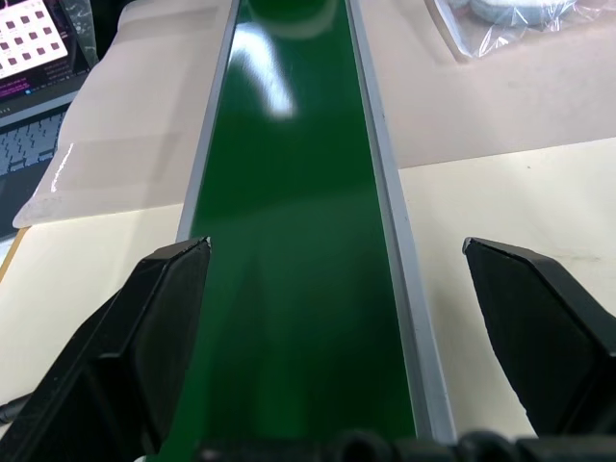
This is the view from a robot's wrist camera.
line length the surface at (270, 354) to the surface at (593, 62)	31.7 cm.
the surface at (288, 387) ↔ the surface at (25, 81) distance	62.8 cm.
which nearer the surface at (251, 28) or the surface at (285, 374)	The surface at (285, 374).
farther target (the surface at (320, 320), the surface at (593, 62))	The surface at (593, 62).
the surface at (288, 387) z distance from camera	10.1 cm.
